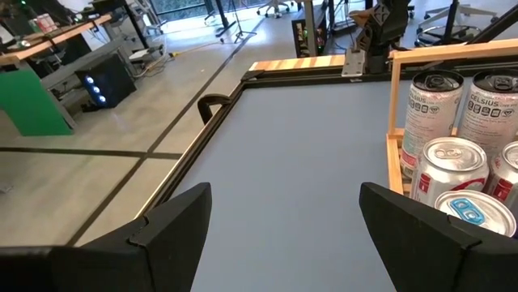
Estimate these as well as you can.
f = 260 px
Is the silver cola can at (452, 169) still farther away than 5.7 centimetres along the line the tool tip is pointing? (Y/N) Y.
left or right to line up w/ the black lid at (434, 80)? Right.
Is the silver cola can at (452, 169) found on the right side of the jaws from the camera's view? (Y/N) Y.
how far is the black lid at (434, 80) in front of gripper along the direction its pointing ~0.247 metres.
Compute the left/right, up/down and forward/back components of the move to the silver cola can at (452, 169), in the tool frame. Right by 0.181 metres, down by 0.054 metres and forward by 0.142 metres.
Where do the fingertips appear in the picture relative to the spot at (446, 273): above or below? Above.
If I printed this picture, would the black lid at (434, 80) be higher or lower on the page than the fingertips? Higher.
